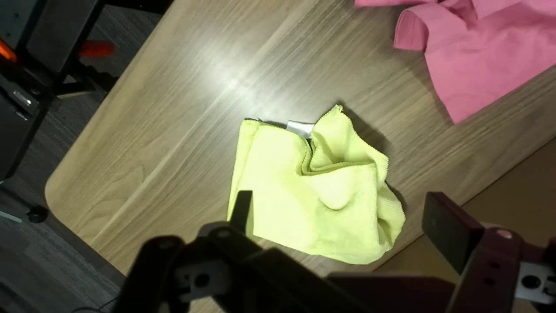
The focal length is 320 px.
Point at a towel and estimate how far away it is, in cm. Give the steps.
Location: (327, 212)
Edges: (234, 167), (392, 191)
Apparent size = sqrt((392 - 234)^2 + (191 - 167)^2) = 160 px
Real size: about 19.7 cm
Depth = focal length * real size / apparent size = 320 * 19.7 / 160 = 39.4 cm
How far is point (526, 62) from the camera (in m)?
0.323
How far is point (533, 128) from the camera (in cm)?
34.7
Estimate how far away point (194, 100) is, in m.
0.397
